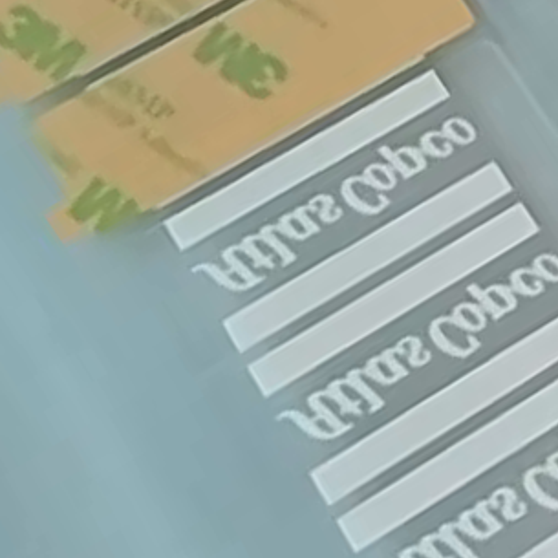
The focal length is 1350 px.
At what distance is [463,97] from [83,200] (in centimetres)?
5.3

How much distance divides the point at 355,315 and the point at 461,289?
0.047ft

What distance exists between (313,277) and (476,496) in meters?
0.034

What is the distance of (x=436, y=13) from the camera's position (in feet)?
0.604

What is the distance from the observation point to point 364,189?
180mm

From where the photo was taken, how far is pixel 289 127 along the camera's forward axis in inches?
7.18

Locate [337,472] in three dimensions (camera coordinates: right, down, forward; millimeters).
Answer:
(7, 24, 172)

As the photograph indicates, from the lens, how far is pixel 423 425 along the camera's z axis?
17.2 centimetres

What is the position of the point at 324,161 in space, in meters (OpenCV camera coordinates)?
(0.006, -0.016, 0.181)

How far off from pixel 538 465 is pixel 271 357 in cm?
3.6

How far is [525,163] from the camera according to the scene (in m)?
0.179

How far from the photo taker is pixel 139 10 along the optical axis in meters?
0.187

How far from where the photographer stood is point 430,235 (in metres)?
0.178

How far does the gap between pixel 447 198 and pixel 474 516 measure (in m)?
0.041

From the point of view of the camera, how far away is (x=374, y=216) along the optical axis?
0.587ft

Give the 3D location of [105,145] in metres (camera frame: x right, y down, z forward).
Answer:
(-0.023, -0.018, 0.183)

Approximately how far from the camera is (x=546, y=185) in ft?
0.586
